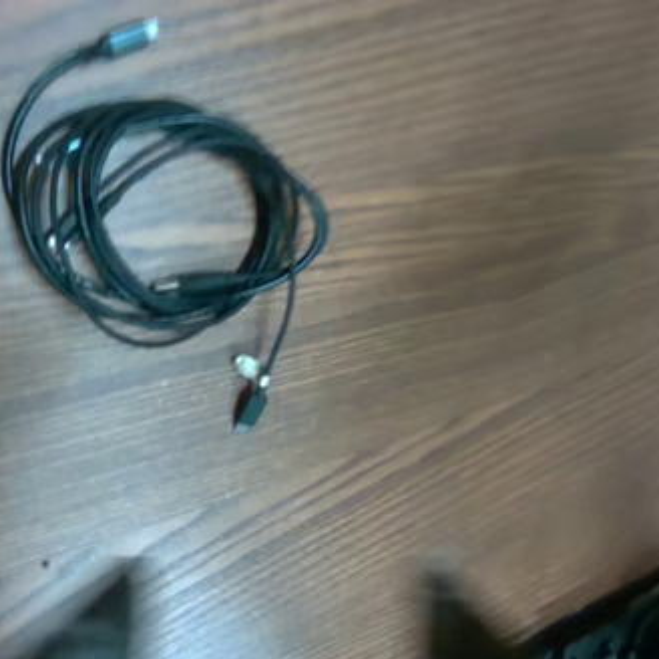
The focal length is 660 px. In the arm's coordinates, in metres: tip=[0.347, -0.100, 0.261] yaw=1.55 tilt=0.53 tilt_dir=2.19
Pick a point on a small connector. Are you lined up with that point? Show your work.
Small connector: at (133, 37)
Going straight down, the gripper lands at: (64, 353)
Gap right in the picture ≈ 0.036 m
Gap up in the picture ≈ 0.157 m
Picture right, in the arm's axes = (cos(yaw), sin(yaw)) = (cos(1.55), sin(1.55)) = (0.021, 1.000)
Picture up, in the arm's axes = (-sin(yaw), cos(yaw)) = (-1.000, 0.021)
Move = gap right × picture right + gap up × picture up = 0.036 × (0.021, 1.000) + 0.157 × (-1.000, 0.021) = (-0.156, 0.039) m
Target = tip + move = (0.347, -0.100) + (-0.156, 0.039) = (0.191, -0.061) m
Length of the move = √((-0.156)² + 0.039²) = 0.161 m
Lined up (within 0.02 m)? 0.161 ≥ 0.02, so no
